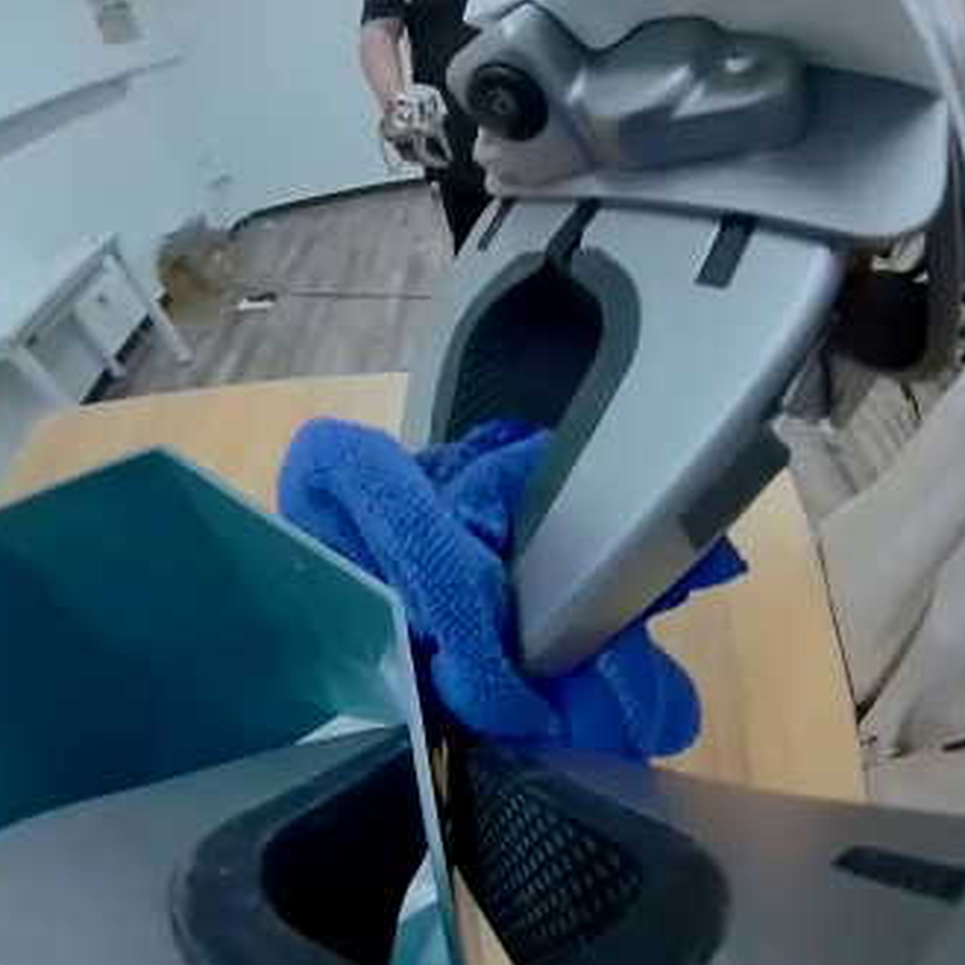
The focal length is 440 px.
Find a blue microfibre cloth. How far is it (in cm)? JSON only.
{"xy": [420, 520], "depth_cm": 8.8}
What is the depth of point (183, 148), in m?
2.486
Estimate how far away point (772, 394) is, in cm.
6.0
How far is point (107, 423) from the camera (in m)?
0.633
